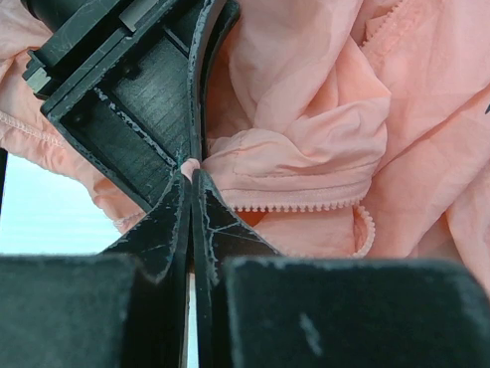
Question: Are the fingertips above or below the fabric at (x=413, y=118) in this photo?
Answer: below

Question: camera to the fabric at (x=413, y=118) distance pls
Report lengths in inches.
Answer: 8.5 inches

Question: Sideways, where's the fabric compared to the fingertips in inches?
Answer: 4.4 inches right

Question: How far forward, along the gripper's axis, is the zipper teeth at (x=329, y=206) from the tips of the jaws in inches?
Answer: 0.4 inches

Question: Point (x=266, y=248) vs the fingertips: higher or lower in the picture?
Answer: lower

